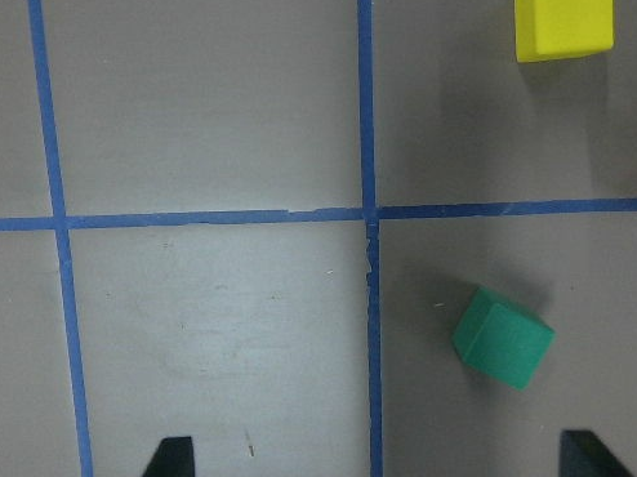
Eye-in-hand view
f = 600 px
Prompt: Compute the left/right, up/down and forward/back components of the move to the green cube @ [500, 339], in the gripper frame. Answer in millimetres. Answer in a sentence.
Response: Shift 109 mm to the right, 48 mm down and 257 mm forward.

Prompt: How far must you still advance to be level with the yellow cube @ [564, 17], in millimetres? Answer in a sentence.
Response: Depth-wise, along the approach, the yellow cube @ [564, 17] lies in front of the fingers by 244 mm.

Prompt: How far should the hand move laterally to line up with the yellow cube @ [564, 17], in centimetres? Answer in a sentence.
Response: The left-right offset of the yellow cube @ [564, 17] with respect to the end effector is 13.8 cm to the right.

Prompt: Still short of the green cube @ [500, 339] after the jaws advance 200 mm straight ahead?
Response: yes

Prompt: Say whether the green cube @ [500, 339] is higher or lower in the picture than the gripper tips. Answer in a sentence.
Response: In the picture, the green cube @ [500, 339] appears higher than the gripper tips.

